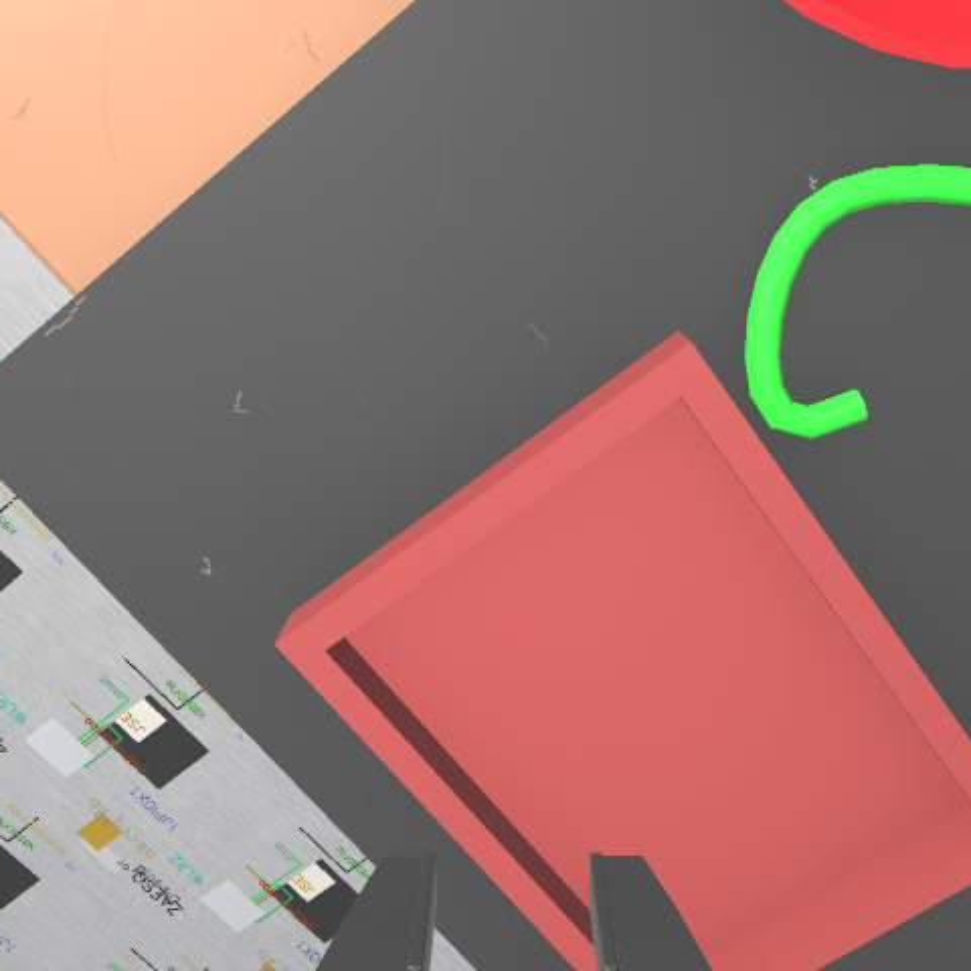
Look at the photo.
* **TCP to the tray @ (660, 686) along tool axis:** 2.5 inches
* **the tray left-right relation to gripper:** right
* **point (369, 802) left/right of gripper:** left
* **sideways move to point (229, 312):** left: 2.3 inches
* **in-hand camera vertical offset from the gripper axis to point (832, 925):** down: 2.3 inches
